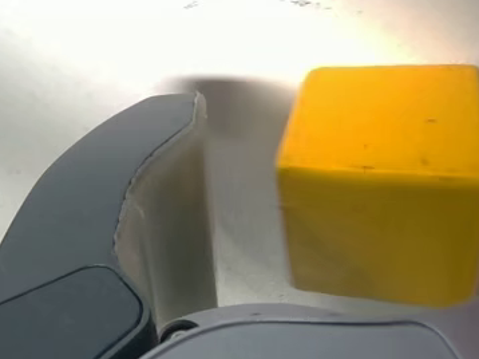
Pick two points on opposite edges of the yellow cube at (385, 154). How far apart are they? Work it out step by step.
Real size ≈ 5.3 cm
Edge pixels: (385, 67), (385, 299)
Apparent size = 299 - 67 = 232 px
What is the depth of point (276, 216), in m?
0.171
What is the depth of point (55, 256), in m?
0.078
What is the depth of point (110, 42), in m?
0.149
